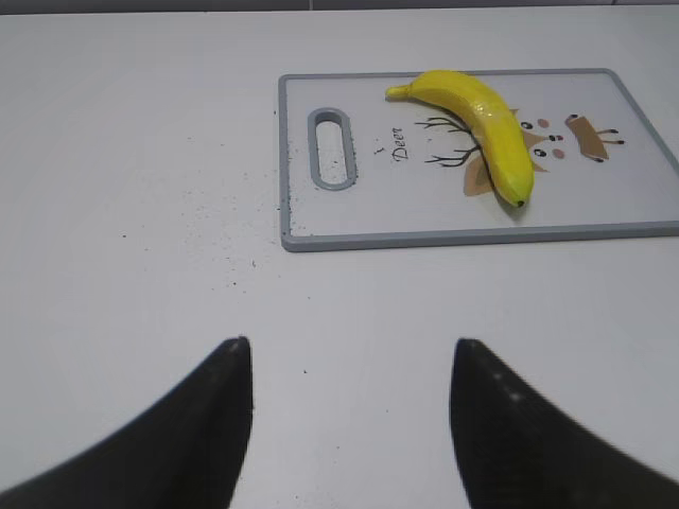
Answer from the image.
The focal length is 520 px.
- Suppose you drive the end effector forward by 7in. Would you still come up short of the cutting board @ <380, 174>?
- Yes
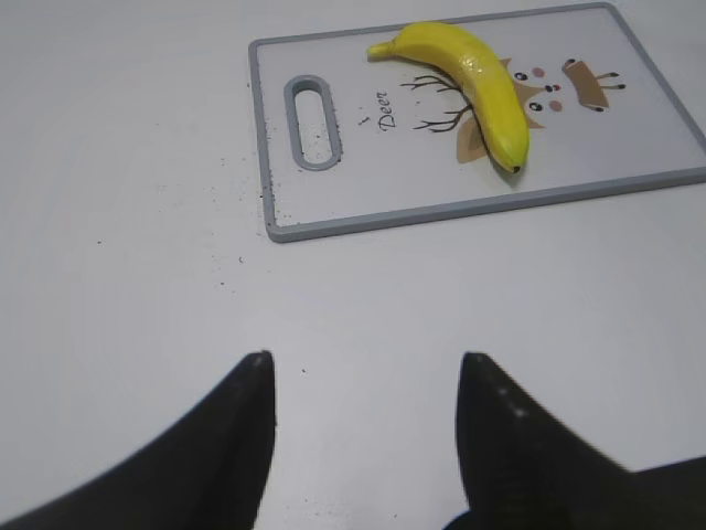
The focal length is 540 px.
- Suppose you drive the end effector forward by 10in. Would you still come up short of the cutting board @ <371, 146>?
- Yes
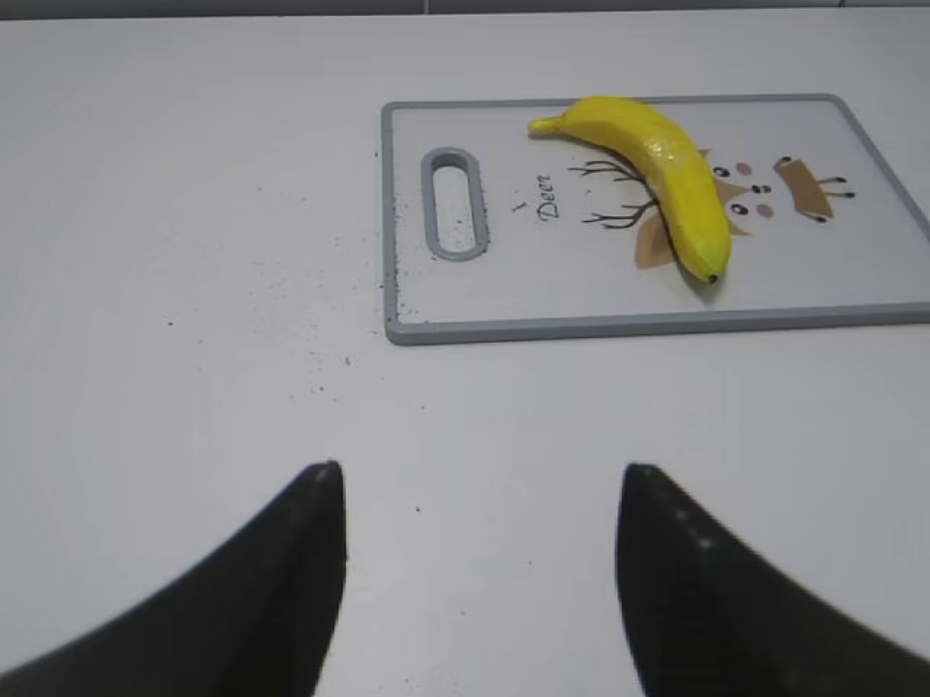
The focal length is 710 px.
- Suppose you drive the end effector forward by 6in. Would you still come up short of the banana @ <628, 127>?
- Yes
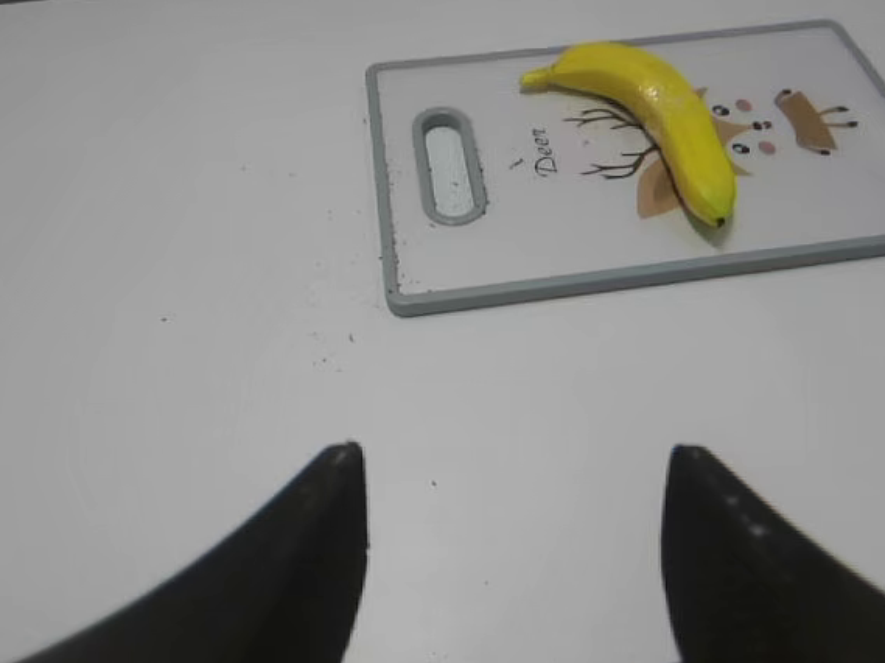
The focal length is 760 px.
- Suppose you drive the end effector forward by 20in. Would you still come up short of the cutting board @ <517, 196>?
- No
